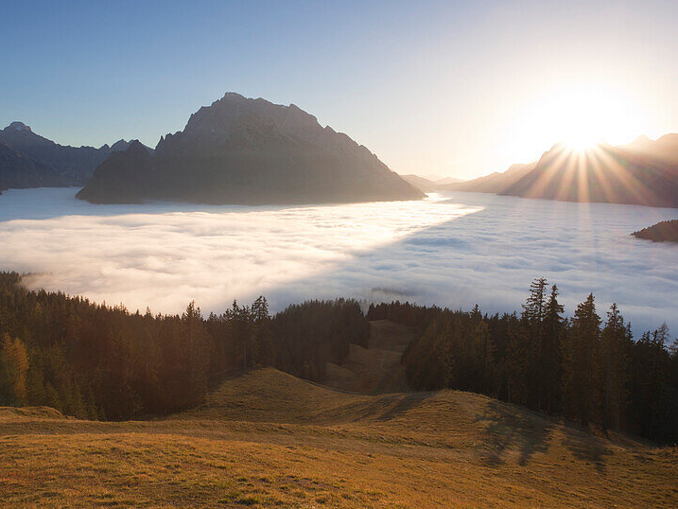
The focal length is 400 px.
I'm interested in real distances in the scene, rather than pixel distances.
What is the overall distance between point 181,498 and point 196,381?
5280 cm

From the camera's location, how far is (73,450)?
76.0 ft

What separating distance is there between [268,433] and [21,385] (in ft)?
161

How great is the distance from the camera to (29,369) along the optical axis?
212 ft

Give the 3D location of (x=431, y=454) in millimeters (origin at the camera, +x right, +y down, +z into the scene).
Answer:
(8309, 19396, 39525)

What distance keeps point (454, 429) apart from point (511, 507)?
23.0m

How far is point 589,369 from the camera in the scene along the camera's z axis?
203 feet

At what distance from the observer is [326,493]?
20.1 metres

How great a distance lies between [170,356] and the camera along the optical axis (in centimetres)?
6805

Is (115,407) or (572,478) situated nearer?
(572,478)

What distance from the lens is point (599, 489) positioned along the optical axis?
119 feet

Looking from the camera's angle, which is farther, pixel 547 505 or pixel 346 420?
pixel 346 420

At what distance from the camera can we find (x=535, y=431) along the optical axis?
52346mm

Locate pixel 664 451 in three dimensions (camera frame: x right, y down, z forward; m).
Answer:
(34.65, 21.92, 49.00)

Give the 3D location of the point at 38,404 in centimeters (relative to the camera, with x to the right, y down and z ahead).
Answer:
(-5186, 2608, 6109)

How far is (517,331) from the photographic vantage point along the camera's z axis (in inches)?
3023

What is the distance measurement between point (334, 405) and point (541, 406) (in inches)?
1662

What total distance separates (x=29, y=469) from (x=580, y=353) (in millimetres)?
67025

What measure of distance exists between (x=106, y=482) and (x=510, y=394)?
239 ft

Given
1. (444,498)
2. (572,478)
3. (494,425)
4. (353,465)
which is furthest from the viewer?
(494,425)

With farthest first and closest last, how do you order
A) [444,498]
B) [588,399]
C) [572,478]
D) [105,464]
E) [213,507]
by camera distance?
[588,399] > [572,478] > [444,498] > [105,464] > [213,507]

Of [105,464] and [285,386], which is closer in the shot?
[105,464]

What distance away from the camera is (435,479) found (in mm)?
30531
